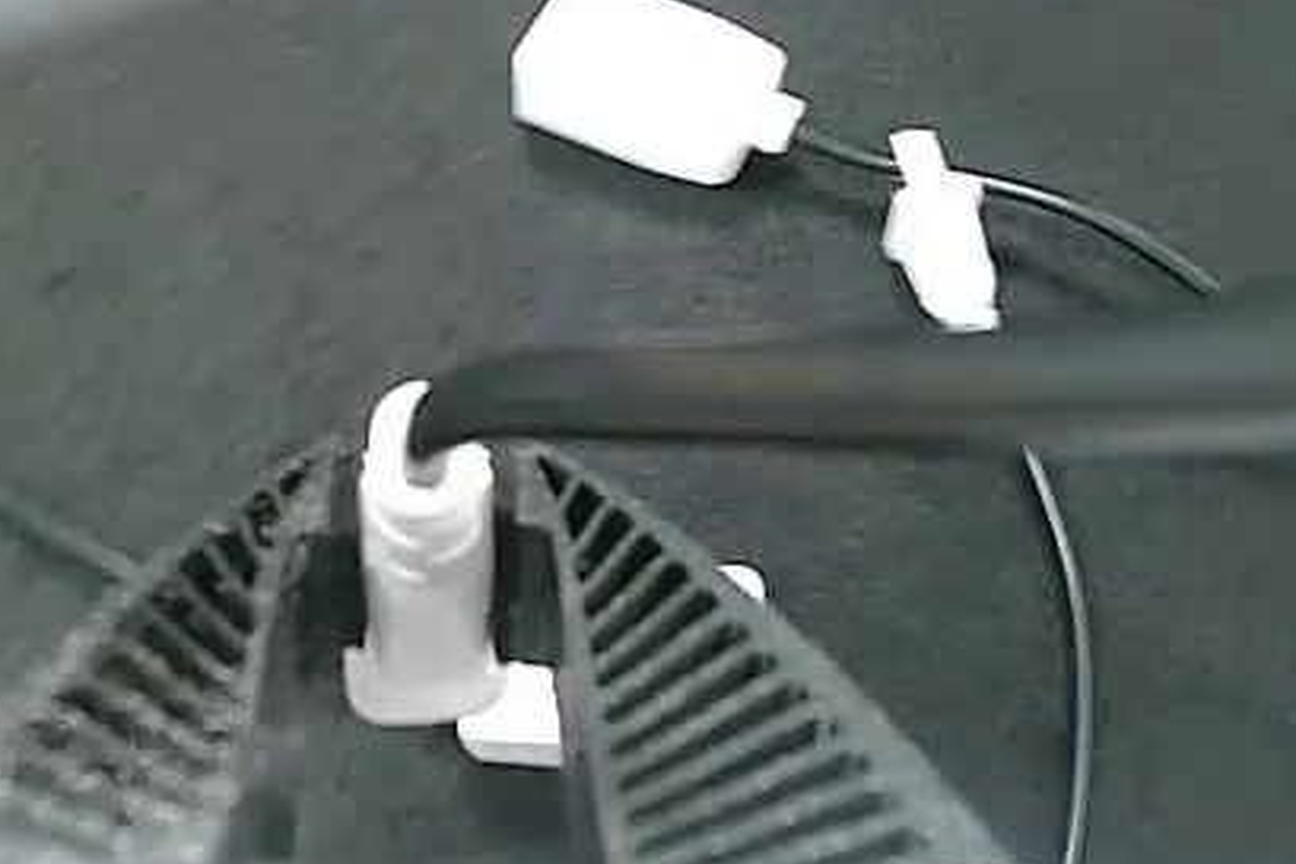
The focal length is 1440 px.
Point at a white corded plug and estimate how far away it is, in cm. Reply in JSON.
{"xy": [627, 71], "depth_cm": 29.4}
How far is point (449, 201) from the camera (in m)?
0.303
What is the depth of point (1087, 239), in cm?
29.0
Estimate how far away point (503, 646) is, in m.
0.130
